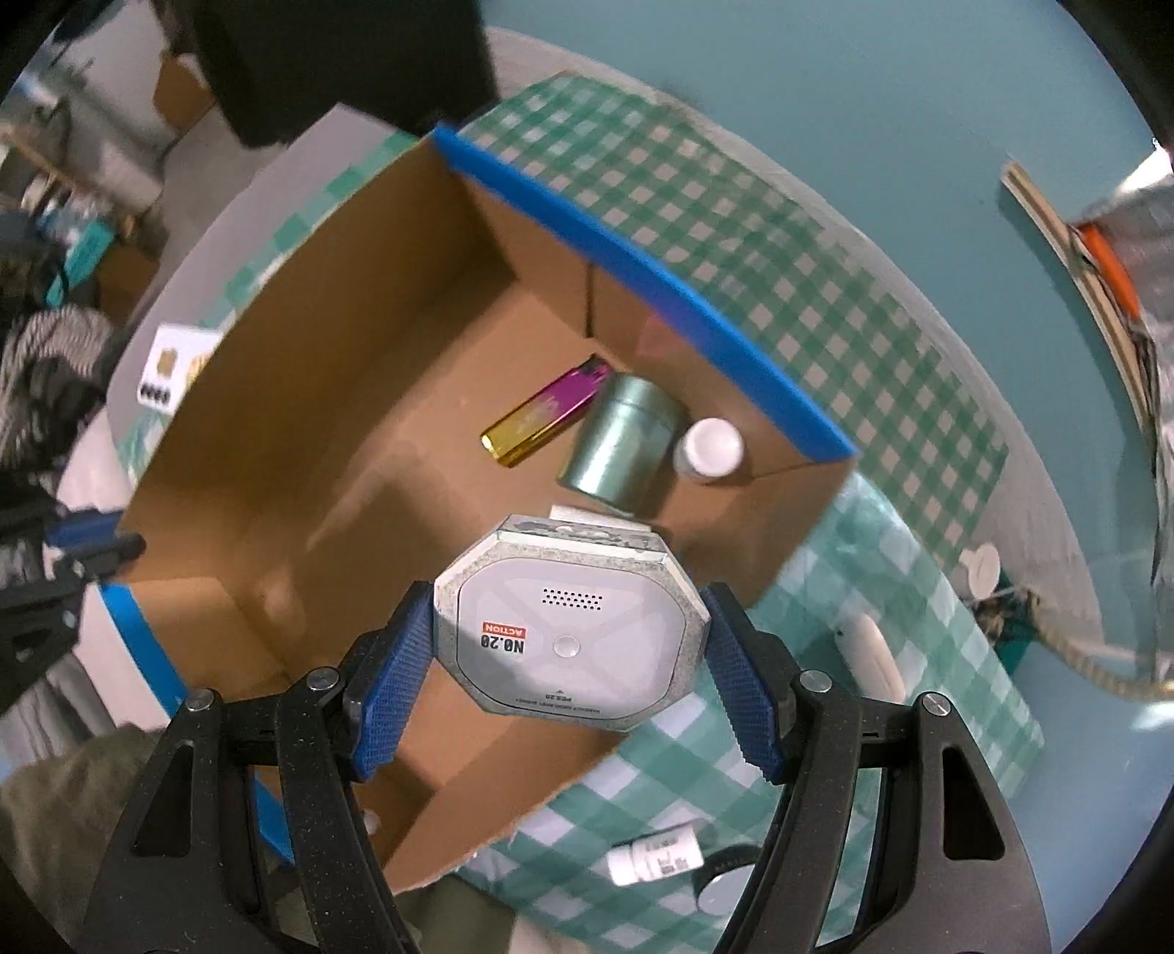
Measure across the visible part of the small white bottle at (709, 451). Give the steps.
Actual span ≈ 2.8 cm
Endpoints: (685, 432), (733, 471)
Apparent span = sqrt((733 - 685)^2 + (471 - 432)^2) = 62 px
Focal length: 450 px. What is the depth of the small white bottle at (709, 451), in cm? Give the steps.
Depth = focal length * actual span / apparent span = 450 * 2.8 / 62 = 20.3 cm
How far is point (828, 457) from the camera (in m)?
0.145
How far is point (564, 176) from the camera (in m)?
0.644
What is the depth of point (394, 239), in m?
0.195
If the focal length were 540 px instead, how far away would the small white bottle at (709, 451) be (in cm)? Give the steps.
Depth = focal length * actual span / apparent span = 540 * 2.8 / 62 = 24.4 cm
